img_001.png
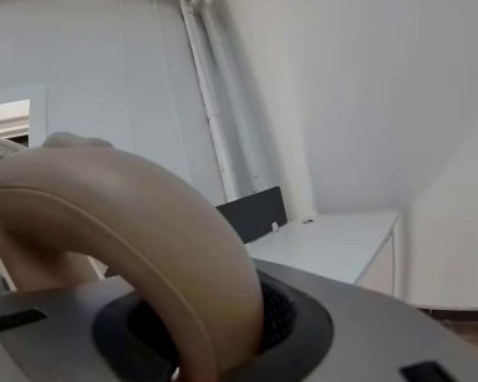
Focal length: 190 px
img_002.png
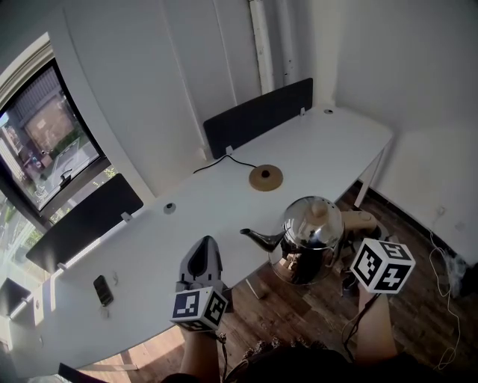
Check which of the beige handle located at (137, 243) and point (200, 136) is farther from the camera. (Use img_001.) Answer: point (200, 136)
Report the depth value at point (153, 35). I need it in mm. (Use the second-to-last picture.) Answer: 980 millimetres
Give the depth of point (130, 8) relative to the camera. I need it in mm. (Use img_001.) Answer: 854 millimetres
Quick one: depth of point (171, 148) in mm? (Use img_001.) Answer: 1053 millimetres
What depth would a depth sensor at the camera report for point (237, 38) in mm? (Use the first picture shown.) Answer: 1343 millimetres
